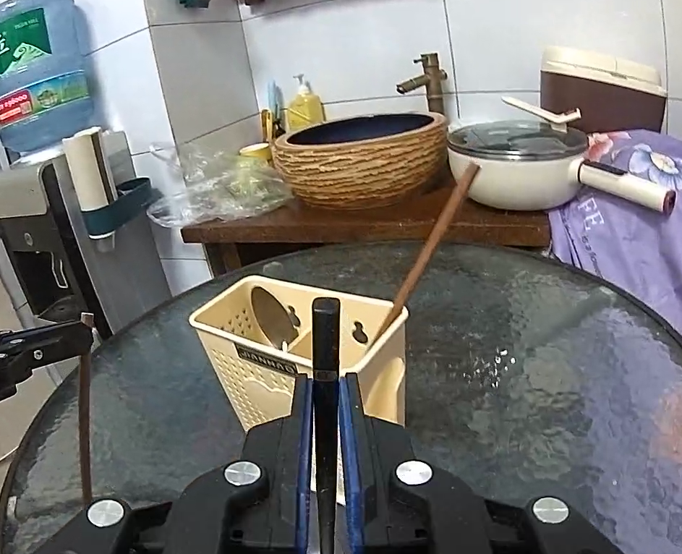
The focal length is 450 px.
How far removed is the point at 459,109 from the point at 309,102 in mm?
408

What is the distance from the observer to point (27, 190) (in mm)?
796

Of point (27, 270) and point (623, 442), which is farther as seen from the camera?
point (27, 270)

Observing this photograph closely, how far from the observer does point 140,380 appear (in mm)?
507

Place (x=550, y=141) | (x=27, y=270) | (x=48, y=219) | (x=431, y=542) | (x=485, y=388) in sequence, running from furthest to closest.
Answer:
1. (x=27, y=270)
2. (x=48, y=219)
3. (x=550, y=141)
4. (x=485, y=388)
5. (x=431, y=542)

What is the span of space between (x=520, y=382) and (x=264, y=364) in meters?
0.27

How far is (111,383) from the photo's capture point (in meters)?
0.50

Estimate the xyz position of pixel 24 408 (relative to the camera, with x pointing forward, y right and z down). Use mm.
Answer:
(1025, -922, 390)

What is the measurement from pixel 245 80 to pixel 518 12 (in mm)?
791

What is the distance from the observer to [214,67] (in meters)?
1.07

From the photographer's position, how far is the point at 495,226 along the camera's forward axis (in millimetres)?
745

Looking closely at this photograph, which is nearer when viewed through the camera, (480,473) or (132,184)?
(480,473)

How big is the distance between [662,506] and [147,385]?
550 millimetres

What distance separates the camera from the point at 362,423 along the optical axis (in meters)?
0.10

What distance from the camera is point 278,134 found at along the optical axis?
4.040 feet

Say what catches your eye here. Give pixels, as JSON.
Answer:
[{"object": "dark chopstick", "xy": [325, 354]}]

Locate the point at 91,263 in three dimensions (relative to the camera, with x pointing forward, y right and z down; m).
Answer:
(0.920, -0.576, -0.030)

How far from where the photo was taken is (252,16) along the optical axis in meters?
1.14
